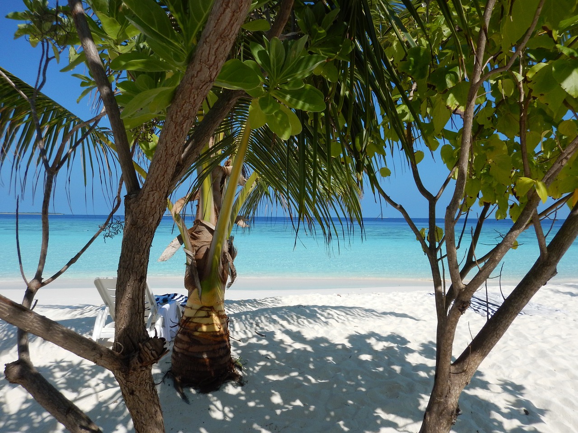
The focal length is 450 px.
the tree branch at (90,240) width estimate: 2 centimeters
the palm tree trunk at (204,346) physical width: 46 centimeters
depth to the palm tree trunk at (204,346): 374 centimeters
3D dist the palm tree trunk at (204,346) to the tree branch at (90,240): 169 centimeters
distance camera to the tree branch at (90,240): 239 centimeters
